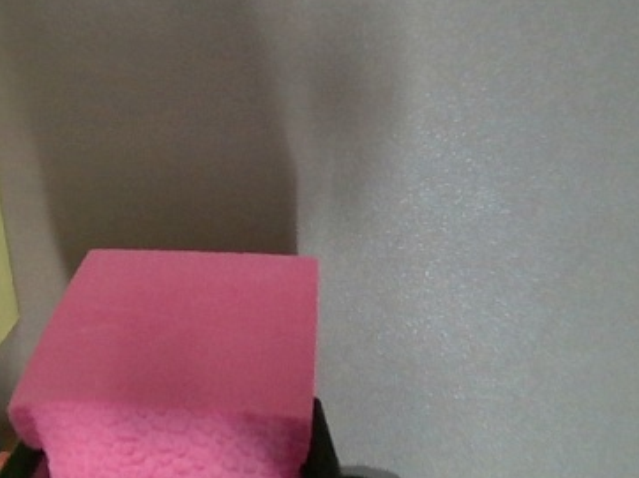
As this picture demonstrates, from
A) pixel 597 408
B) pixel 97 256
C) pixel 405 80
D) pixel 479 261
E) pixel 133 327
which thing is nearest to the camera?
pixel 133 327

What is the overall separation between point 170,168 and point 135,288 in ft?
0.172

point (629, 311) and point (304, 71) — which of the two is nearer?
point (304, 71)

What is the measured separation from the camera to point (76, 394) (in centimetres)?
12.2

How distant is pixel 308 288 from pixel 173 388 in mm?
41

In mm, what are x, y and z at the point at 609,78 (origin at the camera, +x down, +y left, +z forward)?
(-42, -74, 183)

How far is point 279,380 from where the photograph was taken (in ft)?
0.424

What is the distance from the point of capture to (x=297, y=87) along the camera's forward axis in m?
0.183

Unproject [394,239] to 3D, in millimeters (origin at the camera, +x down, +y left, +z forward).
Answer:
(0, -21, 201)

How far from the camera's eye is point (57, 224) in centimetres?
20.0

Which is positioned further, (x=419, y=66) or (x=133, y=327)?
(x=419, y=66)

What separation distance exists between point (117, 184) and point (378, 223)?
0.076 m

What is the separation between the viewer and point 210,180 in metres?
0.194

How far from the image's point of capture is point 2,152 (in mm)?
190

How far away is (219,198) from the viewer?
0.196 m

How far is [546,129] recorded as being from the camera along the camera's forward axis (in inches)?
7.42

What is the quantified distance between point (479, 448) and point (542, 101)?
0.112m
